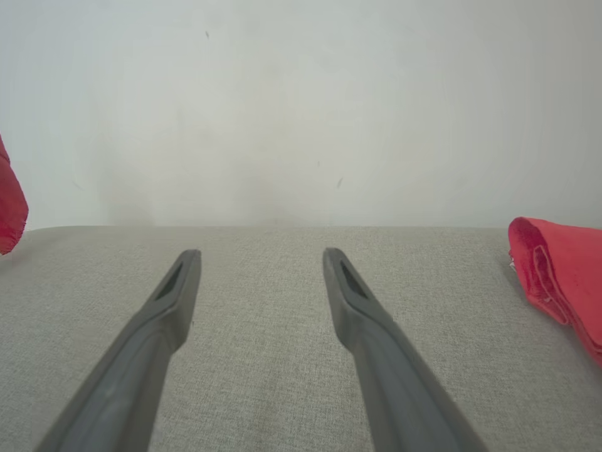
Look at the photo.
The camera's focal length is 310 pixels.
Input: What is the depth value of point x=88, y=256 in cm?
Output: approximately 35.7 cm
Input: I'm trying to figure out how much farther back point x=94, y=194 is than point x=503, y=395. Any idea in cm?
Output: approximately 44.5 cm
Input: depth from camera for point x=188, y=79
Answer in cm.
Output: approximately 47.2 cm
Input: Tell me if point x=139, y=381 is nearer to the camera than 7.9 cm. Write 1 for yes and 0 for no.
Output: 1
Input: How far does the camera sit from point x=108, y=195 in cm?
Output: approximately 61.2 cm
Input: What's the camera depth reading for point x=82, y=83 in cm?
Output: approximately 50.9 cm
Input: Estimate how far point x=88, y=256 lies from point x=188, y=79 in the physical scene. Answer in cm.
Output: approximately 30.7 cm
